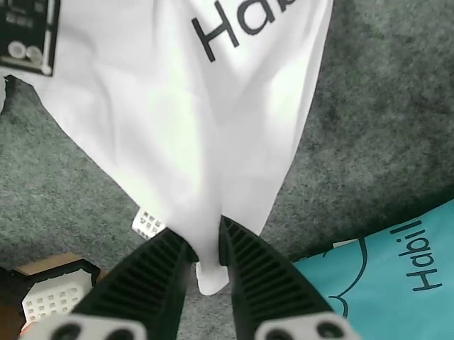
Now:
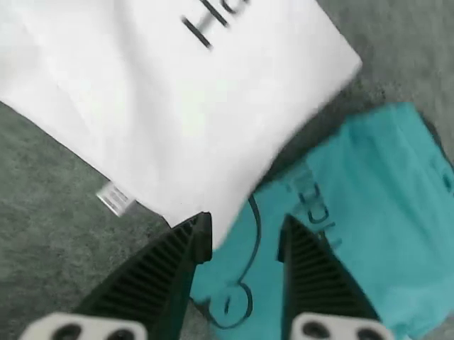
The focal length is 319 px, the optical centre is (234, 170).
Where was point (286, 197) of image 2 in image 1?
[394, 246]
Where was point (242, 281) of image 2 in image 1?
[341, 296]
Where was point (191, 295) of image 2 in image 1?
hidden
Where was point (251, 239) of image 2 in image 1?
[356, 271]
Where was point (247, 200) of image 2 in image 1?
[358, 241]
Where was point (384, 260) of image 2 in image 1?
out of view
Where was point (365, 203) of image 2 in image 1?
out of view
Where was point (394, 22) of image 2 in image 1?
out of view
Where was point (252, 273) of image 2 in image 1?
[352, 294]
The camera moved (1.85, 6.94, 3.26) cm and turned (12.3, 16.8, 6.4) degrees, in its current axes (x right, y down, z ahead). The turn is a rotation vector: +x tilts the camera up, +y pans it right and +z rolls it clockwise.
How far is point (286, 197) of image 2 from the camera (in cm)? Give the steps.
Same point in image 1: (394, 246)
Lens distortion: small
Corrected for the turn = (394, 246) rotated by (-12.3, -16.8, -6.4) degrees = (307, 298)
Disparity in y = 298 − 197 = 101 px
Pixels from centre = 298 − 170 = 128 px
Depth = (focal length × move down − pixels from centre × move ahead) / disparity = (319 × 6.94 − 128 × 3.26) / 101 = (2213.86 − 417.28) / 101 = 1796.58 / 101 = 17.8 cm
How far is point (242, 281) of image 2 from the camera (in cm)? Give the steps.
Same point in image 1: (341, 296)
Lens distortion: small
Corrected for the turn = (341, 296) rotated by (-12.3, -16.8, -6.4) degrees = (267, 364)
Disparity in y = 364 − 281 = 83 px
Pixels from centre = 364 − 170 = 194 px
Depth = (focal length × move down − pixels from centre × move ahead) / disparity = (319 × 6.94 − 194 × 3.26) / 83 = (2213.86 − 632.44) / 83 = 1581.42 / 83 = 19.1 cm
